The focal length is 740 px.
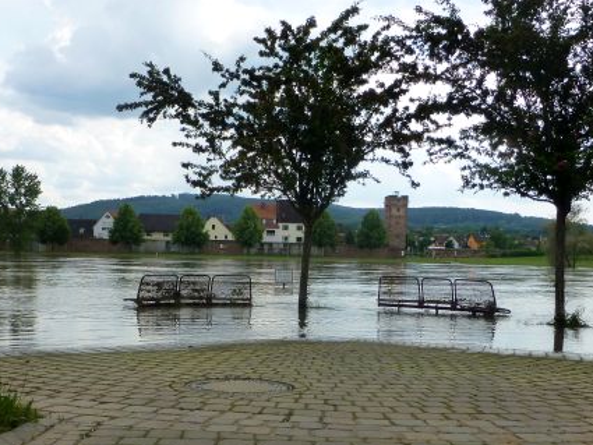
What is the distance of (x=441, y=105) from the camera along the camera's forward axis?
57.8 ft

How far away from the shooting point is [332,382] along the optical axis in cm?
832

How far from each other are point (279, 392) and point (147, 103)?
13999 millimetres

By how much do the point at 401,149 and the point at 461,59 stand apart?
294 cm

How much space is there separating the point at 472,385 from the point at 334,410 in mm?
2210

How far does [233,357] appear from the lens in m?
10.4

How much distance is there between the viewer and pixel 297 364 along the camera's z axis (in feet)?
32.0

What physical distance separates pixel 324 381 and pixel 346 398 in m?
1.04

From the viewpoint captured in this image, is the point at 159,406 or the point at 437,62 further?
the point at 437,62

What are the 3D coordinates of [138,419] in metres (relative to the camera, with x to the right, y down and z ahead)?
(-1.34, 1.67, 6.19)

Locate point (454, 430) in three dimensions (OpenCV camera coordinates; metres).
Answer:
(1.29, 1.71, 6.06)

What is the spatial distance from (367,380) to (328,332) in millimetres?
6641

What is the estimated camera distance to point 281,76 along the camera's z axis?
758 inches

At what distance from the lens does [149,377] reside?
842 cm

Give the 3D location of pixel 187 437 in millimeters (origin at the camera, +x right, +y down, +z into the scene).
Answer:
(-833, 1644, 5592)

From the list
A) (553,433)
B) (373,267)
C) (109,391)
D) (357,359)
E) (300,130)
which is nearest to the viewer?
(553,433)

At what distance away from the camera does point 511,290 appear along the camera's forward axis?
3218 cm

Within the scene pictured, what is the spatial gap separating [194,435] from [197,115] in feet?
49.9

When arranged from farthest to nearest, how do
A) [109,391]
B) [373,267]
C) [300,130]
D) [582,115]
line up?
1. [373,267]
2. [300,130]
3. [582,115]
4. [109,391]

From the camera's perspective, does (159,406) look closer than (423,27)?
Yes

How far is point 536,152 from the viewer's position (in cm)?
1625

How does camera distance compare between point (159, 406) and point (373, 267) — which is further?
point (373, 267)

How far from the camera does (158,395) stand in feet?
24.0
